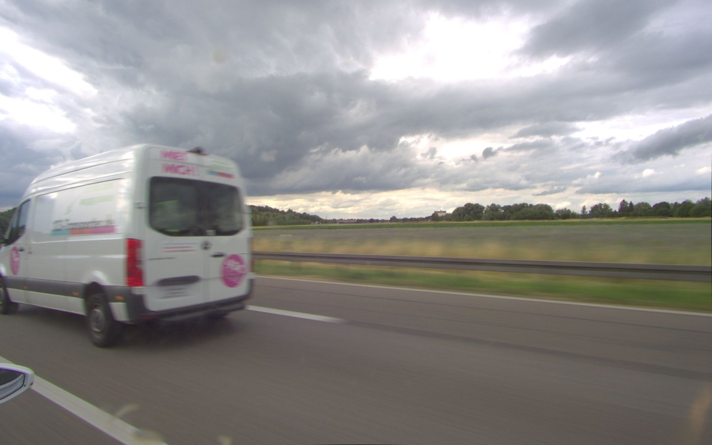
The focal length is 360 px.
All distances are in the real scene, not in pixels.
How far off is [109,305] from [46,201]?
2799mm

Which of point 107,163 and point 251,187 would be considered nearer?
point 251,187

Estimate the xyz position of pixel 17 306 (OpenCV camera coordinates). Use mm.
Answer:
(-7034, 1537, 7553)

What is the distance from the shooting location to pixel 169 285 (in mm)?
3995

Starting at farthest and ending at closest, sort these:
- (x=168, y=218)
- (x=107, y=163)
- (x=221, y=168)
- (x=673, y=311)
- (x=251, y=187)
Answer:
(x=673, y=311), (x=107, y=163), (x=251, y=187), (x=221, y=168), (x=168, y=218)

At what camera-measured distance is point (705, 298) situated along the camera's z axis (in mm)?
7144

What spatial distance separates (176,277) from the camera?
156 inches

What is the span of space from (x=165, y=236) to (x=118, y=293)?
112 cm

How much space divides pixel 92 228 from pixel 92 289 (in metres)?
0.79

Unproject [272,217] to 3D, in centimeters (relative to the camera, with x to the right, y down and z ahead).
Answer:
(-128, -17, 554)

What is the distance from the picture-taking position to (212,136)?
4.34 m

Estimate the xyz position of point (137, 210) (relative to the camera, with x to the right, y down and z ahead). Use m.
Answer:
(-2.66, -0.22, 4.42)

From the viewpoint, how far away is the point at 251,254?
15.2 feet

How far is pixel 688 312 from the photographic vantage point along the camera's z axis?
6586 mm

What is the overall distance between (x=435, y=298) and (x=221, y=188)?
495 cm

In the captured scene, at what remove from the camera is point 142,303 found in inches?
167

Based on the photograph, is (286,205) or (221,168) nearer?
(221,168)

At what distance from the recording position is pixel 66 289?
17.2 feet

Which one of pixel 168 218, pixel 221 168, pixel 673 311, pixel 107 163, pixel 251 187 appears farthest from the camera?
pixel 673 311

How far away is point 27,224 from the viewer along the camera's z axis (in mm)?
6097

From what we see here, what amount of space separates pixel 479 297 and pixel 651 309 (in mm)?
3091

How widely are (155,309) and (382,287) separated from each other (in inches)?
253

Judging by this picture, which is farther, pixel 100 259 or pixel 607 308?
pixel 607 308
